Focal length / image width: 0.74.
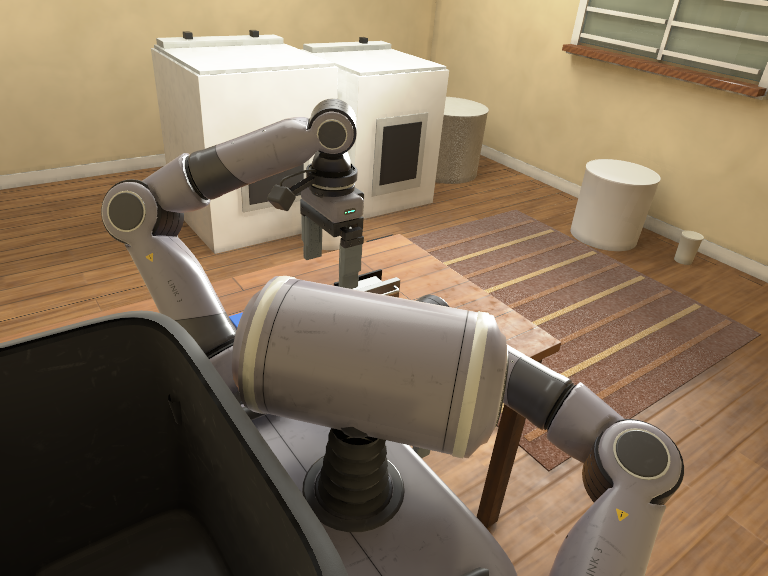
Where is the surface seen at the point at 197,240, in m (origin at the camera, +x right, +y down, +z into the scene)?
(-1.087, -0.277, 3.353)

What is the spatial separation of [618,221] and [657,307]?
67.8 cm

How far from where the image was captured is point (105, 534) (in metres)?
0.613

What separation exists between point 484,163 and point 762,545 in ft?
11.699

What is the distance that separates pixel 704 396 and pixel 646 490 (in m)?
2.263

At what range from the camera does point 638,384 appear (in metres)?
2.516

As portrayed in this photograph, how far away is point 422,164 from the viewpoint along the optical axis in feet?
12.574

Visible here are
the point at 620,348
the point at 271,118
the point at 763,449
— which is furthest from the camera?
the point at 271,118

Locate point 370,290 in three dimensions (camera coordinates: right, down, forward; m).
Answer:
(-0.033, 0.006, 1.423)

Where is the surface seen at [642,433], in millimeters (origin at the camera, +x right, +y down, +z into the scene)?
(262, 148, 584)

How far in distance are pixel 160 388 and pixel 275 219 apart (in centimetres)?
286.4

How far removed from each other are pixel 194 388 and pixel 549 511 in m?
1.720

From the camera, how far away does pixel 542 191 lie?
441.8 centimetres

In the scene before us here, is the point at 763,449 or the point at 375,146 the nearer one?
the point at 763,449

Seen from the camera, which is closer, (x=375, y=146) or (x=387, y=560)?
(x=387, y=560)

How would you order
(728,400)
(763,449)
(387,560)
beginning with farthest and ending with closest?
(728,400) > (763,449) > (387,560)

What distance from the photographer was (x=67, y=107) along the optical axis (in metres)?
3.759

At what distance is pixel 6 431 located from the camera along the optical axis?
0.515 m

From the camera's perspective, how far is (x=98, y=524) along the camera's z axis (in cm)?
60.4

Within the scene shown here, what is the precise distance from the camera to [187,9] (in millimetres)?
3905

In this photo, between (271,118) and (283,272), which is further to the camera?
(271,118)

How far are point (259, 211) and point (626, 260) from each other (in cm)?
222.9

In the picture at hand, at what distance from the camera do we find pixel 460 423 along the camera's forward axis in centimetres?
46.8
